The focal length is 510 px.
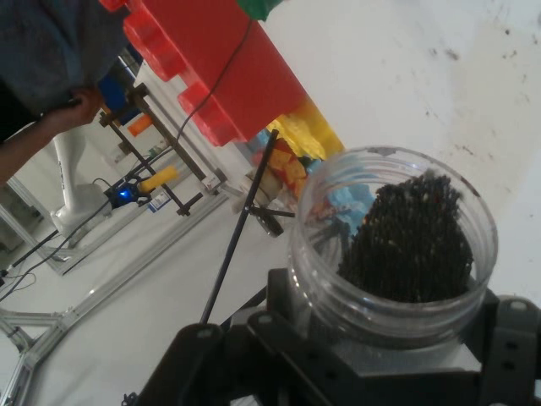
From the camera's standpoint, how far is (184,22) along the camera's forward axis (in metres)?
0.862

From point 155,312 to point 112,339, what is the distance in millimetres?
272

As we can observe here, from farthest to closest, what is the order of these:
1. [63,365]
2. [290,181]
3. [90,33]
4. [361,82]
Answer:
[63,365], [290,181], [90,33], [361,82]

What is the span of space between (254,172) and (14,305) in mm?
3541

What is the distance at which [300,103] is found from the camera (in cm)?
95.5

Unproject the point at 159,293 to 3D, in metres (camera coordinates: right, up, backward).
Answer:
(-0.583, -0.468, -2.627)

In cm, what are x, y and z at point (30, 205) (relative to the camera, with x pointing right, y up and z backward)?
(-257.3, -4.4, -546.5)

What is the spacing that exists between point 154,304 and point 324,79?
2.169 meters

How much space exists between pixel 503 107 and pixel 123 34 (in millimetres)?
899

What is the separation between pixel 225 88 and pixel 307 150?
24.9 centimetres

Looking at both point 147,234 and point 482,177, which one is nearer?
point 482,177

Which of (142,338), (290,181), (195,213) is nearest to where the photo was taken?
(290,181)

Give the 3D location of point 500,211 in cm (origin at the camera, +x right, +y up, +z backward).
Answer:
(20.8, -0.9, -47.5)

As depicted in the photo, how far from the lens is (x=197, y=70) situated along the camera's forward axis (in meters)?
0.879

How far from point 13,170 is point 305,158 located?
0.624m

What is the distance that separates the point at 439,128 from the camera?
18.18 inches

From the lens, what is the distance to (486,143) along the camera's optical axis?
1.374 ft

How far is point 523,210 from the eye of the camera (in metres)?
0.441

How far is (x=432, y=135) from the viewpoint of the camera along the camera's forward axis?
1.573 ft

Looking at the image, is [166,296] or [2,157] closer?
[2,157]

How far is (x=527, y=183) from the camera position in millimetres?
410

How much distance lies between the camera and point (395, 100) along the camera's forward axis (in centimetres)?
49.1

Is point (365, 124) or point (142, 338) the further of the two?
point (142, 338)
